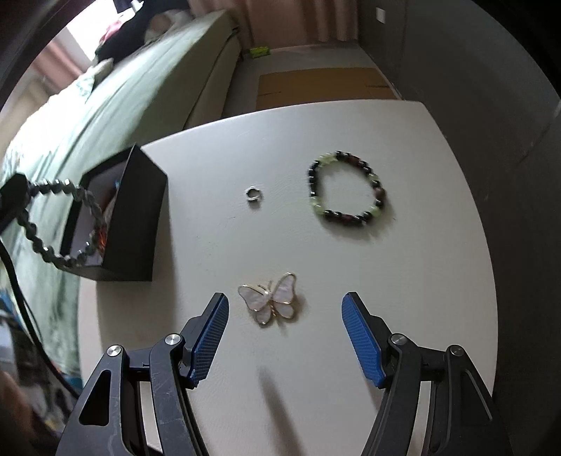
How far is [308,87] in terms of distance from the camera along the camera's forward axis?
829 mm

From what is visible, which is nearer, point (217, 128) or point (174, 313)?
point (174, 313)

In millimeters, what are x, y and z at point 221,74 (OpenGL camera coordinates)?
(-265, 703, -679)

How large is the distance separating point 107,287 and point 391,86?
123.7 cm

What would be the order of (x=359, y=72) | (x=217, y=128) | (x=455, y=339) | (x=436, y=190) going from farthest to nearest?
(x=359, y=72)
(x=217, y=128)
(x=436, y=190)
(x=455, y=339)

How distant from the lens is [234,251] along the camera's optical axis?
0.157 m

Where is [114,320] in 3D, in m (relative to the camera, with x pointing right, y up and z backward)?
(-0.167, -0.078, -0.154)

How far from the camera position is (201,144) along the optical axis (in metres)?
0.203

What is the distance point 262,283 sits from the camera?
14.6 cm

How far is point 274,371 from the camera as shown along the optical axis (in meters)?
0.125

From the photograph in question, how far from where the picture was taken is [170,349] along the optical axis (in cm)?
6.6

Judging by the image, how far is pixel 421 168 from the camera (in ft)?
0.488

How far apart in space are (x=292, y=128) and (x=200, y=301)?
0.172 m

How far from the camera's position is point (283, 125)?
0.622 feet

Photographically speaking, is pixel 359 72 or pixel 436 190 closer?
pixel 436 190

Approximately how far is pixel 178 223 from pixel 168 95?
0.426m

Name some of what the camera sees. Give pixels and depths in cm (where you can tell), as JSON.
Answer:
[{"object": "pearly butterfly brooch", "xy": [270, 298], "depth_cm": 14.2}, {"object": "white table", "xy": [386, 281], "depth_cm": 13.1}, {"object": "open black box", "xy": [137, 218], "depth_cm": 15.1}, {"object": "green-and-dark bead bracelet", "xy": [347, 189]}, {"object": "small silver ring", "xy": [251, 194]}]

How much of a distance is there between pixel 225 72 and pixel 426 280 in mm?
1056
